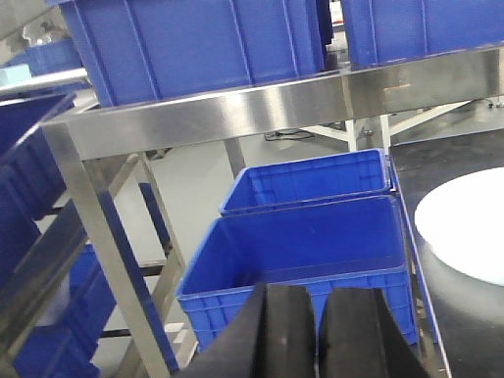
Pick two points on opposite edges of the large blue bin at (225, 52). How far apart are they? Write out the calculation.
Physical span ≈ 32.2 cm
Edges: (79, 52), (323, 52)
Apparent span = 323 - 79 = 244 px
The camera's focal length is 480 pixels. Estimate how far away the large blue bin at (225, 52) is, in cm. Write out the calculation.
Depth = focal length × physical span / apparent span = 480 × 32.2 / 244 = 63.3 cm
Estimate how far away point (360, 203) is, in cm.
110.9
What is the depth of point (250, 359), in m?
0.080
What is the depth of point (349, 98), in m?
0.610
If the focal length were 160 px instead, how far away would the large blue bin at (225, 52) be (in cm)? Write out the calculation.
Depth = focal length × physical span / apparent span = 160 × 32.2 / 244 = 21.1 cm
